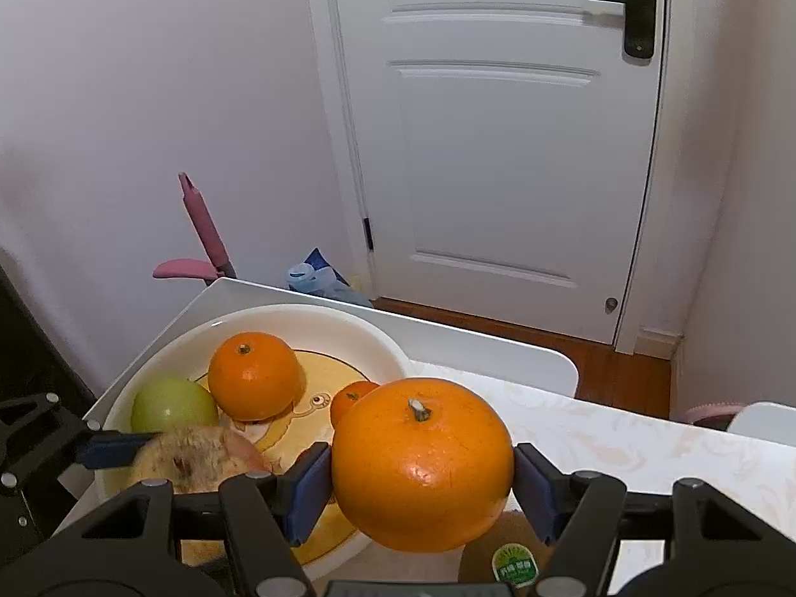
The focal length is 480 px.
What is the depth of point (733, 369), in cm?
71.8
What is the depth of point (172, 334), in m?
0.313
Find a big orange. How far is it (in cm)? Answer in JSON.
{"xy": [421, 463], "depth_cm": 11.7}
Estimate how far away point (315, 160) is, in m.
1.195
